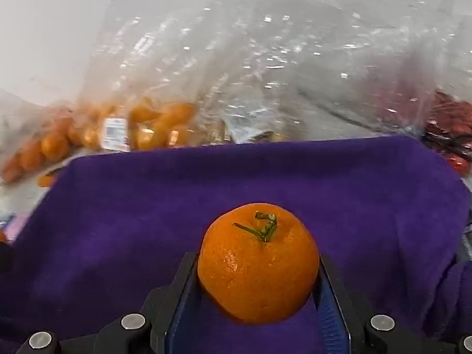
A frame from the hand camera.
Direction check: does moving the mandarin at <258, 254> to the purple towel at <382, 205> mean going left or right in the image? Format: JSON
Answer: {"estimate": "right"}
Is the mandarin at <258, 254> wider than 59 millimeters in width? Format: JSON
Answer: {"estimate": false}
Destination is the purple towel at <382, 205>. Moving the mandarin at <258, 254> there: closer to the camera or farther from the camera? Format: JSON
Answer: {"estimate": "farther"}
